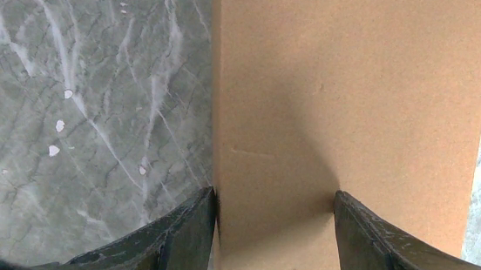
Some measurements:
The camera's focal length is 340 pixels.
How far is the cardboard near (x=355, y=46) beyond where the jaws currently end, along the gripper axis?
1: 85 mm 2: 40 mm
2: 40 mm
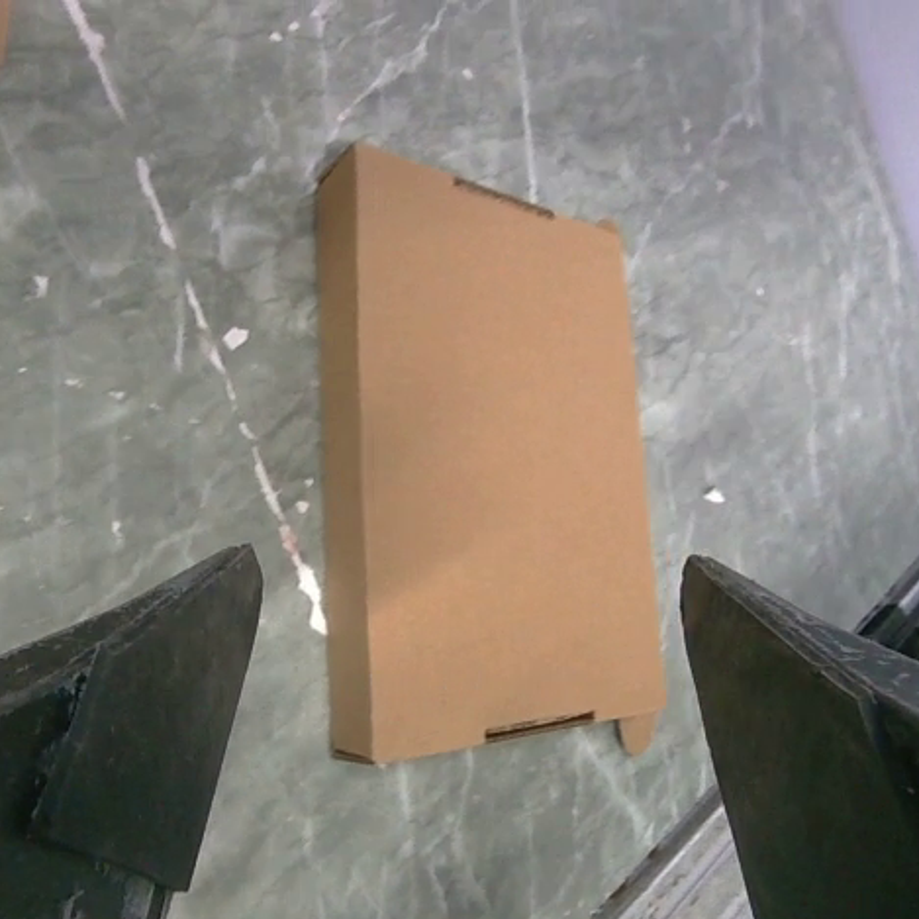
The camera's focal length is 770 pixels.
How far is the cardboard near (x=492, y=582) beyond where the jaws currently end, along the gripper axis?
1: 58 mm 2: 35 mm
1: 58 mm
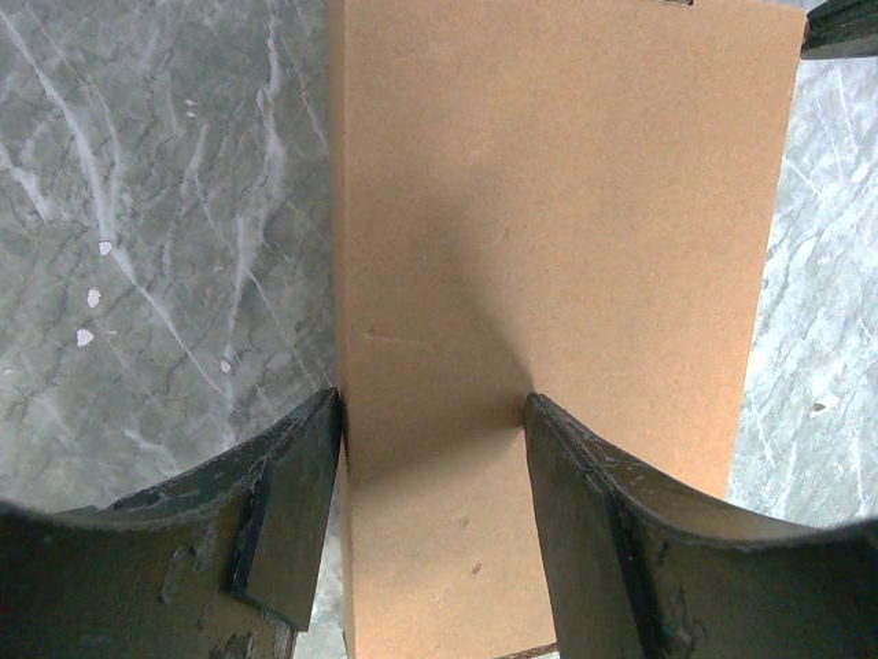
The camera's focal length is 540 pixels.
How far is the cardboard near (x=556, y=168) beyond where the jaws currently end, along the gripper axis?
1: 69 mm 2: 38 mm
2: 38 mm
